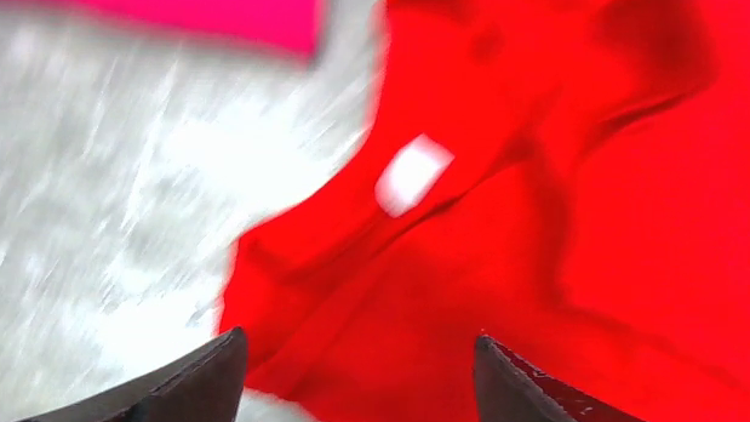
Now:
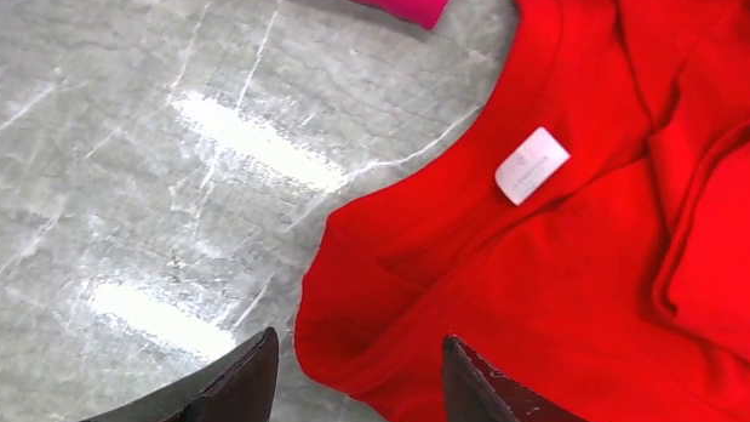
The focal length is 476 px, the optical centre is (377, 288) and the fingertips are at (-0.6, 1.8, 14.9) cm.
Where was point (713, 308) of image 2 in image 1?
[600, 292]
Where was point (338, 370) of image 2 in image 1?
[260, 375]
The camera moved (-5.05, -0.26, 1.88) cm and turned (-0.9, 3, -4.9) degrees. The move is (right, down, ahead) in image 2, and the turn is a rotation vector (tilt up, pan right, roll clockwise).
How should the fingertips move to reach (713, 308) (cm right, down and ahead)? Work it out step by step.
Match in image 1: (600, 292)
Lens distortion: small
Corrected for the turn = (600, 292) rotated by (0.9, -3, 4.9) degrees = (569, 302)
Parallax in x = 569 - 713 = -144 px
Pixels from centre = 569 - 377 = 192 px
Depth = (focal length · move right - pixels from centre · move ahead) / parallax = (476 · (-5.05) - 192 · 1.88) / (-144) = (-2403.8 - 360.96) / (-144) = -2764.76 / (-144) = 19.2 cm
Right of the camera = (x - centre x) · depth / focal length = (713 - 377) · 19.2 / 476 = 13.6 cm
Down from the camera = (y - centre y) · depth / focal length = (308 - 288) · 19.2 / 476 = 0.8 cm
Offset = (right, down, depth) - fingertips = (13.6, 0.8, 19.2) - (-0.6, 1.8, 14.9) = (14.2, -1.0, 4.3) cm
Between the fingers? no
